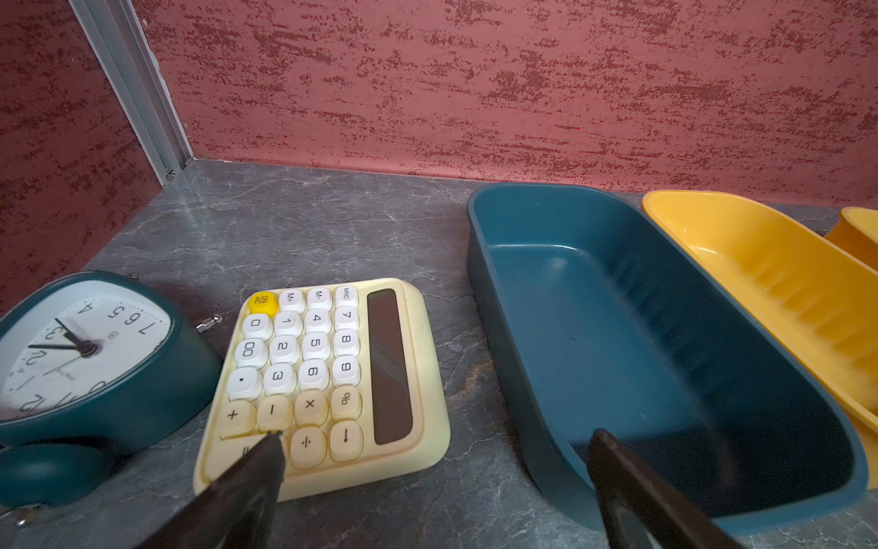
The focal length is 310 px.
With x right, y down, z forward as the camera axes, give the position of the cream keypad calculator relative to the gripper's fingertips in cm. (-6.2, 0.6, 8.8)
